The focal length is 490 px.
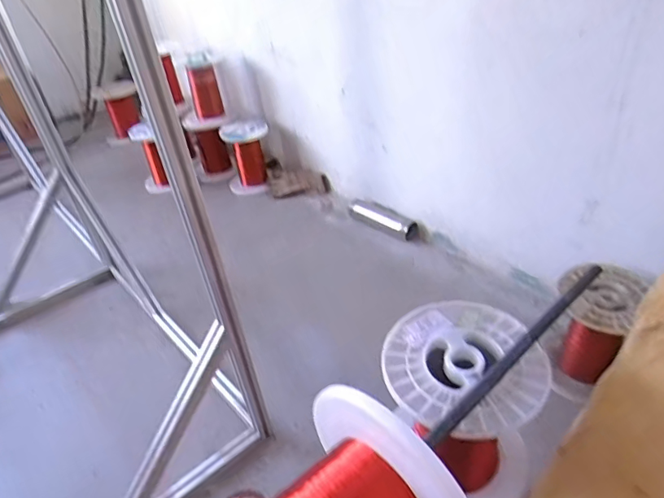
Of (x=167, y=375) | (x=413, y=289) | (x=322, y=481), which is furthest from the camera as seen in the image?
(x=413, y=289)

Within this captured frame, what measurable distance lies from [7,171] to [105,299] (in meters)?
1.274

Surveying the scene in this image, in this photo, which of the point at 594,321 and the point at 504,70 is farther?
the point at 504,70

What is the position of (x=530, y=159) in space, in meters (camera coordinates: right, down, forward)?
(0.452, -0.203, 1.104)

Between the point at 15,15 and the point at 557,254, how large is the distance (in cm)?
225.3

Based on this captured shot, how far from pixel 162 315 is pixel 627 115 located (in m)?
1.153

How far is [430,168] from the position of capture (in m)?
1.363

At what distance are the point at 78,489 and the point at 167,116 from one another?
771mm

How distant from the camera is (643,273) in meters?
0.998

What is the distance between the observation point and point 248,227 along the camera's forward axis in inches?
68.60

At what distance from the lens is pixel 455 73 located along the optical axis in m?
1.179

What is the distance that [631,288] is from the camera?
37.01 inches

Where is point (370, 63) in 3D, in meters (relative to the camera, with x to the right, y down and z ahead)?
(0.108, -0.507, 1.360)

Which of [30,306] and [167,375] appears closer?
[167,375]

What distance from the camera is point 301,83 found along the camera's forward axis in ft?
5.344

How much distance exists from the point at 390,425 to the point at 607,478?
0.341 metres

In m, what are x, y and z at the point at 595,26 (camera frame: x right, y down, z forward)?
(0.494, -0.416, 0.908)

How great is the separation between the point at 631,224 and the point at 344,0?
92.0 cm

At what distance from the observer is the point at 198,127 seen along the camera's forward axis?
6.279 ft

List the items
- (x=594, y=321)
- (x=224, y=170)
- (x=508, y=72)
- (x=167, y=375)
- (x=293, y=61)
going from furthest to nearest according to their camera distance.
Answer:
(x=224, y=170) > (x=293, y=61) > (x=167, y=375) > (x=508, y=72) > (x=594, y=321)

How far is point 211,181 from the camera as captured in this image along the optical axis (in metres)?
1.865

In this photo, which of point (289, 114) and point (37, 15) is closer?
point (289, 114)

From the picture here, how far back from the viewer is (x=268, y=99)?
1.808 meters
